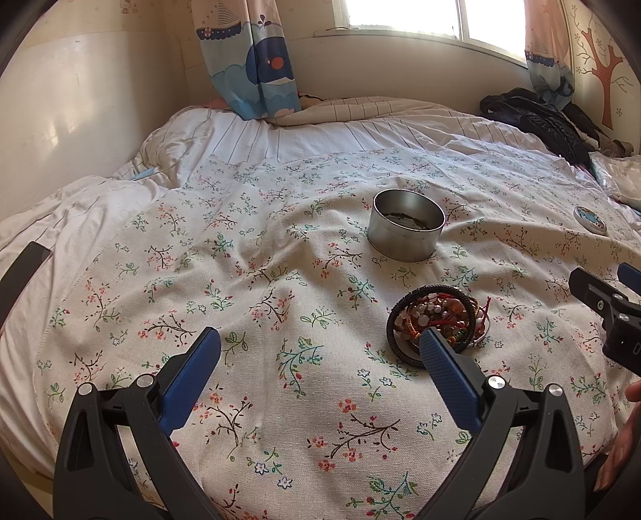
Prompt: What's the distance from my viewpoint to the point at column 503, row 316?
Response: around 8.0 inches

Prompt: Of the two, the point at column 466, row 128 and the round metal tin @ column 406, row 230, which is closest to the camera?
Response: the round metal tin @ column 406, row 230

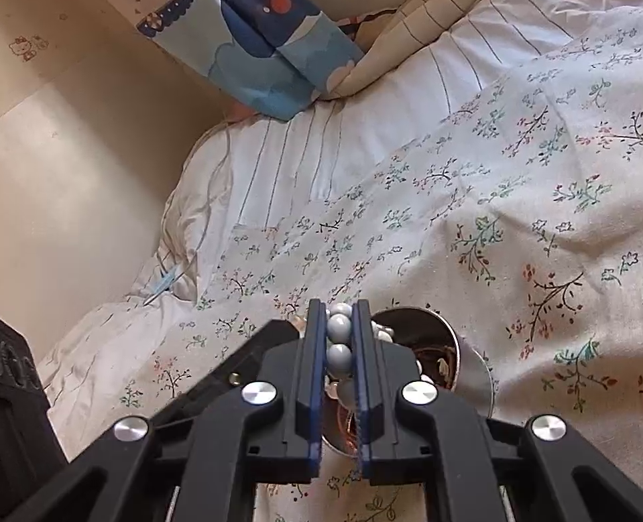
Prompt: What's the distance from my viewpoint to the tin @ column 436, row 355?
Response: around 9.6 inches

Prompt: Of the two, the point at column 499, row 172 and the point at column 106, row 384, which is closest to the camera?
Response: the point at column 499, row 172

